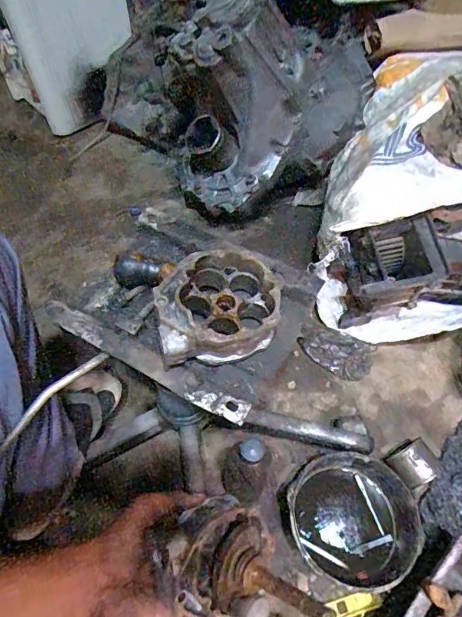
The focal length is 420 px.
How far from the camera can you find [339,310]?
932 mm

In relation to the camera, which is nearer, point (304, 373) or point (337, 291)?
point (304, 373)

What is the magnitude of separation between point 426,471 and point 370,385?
18.0 cm

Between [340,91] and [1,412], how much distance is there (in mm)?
918

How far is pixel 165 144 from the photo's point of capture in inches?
39.05

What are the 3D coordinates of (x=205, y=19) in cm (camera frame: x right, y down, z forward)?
(-4.6, -52.2, 75.8)

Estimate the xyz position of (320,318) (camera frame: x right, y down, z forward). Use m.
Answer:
(0.192, 0.021, 0.896)

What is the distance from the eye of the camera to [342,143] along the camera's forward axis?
96.1cm

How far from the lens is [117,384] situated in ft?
2.52

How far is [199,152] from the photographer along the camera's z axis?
907mm

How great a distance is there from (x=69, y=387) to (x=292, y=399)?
41.0cm

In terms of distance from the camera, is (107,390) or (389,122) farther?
(389,122)

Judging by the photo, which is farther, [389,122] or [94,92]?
[94,92]

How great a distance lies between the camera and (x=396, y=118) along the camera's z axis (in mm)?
871

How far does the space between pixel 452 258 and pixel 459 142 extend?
23.7 cm

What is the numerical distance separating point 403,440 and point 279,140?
25.35 inches

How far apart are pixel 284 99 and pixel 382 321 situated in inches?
19.76

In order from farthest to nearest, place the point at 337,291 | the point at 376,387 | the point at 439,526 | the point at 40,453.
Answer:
1. the point at 337,291
2. the point at 376,387
3. the point at 439,526
4. the point at 40,453

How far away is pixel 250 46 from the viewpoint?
77.2 cm

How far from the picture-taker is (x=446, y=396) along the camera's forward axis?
2.653ft

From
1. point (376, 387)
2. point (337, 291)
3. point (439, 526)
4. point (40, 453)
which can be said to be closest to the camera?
point (40, 453)

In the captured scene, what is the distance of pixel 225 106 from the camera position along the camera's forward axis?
840mm

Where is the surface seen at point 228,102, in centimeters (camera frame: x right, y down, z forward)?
(-0.4, -41.1, 83.6)
